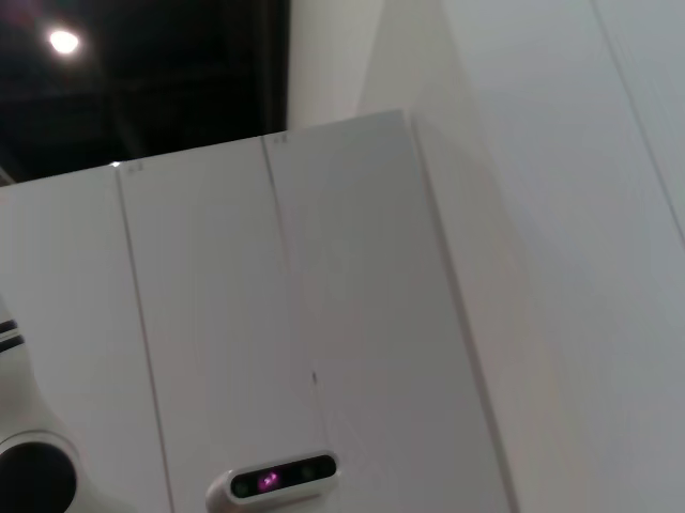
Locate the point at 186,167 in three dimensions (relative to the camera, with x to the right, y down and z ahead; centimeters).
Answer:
(-40.4, -22.8, 161.1)

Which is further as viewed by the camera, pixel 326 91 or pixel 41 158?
pixel 41 158

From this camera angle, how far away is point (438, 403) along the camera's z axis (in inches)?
59.36

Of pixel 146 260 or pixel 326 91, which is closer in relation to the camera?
pixel 146 260

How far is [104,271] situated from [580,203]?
1.110m

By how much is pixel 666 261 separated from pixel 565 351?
1.048 feet

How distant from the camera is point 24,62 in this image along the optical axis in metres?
3.861

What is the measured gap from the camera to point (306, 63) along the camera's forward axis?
285.2 cm

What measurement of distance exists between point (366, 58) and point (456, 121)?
66.4cm

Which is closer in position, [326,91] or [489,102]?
[489,102]

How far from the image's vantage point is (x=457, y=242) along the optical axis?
1492 millimetres

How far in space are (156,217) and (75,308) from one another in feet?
0.927

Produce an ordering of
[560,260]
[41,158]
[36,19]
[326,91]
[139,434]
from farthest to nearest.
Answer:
1. [41,158]
2. [36,19]
3. [326,91]
4. [139,434]
5. [560,260]

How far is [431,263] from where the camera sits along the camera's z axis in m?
1.587

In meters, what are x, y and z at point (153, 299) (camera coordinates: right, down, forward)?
(-0.465, 0.097, 1.543)

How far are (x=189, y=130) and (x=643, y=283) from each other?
4353 mm

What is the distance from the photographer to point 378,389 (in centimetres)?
151.3

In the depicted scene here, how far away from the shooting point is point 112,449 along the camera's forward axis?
1.464 m

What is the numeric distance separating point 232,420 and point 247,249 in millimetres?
405

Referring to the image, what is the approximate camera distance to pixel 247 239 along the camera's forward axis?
158.5 centimetres

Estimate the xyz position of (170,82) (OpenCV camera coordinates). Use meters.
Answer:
(-1.164, -1.148, 4.242)

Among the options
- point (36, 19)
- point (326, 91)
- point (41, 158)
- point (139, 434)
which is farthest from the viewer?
point (41, 158)

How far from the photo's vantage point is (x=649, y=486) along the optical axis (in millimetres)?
895
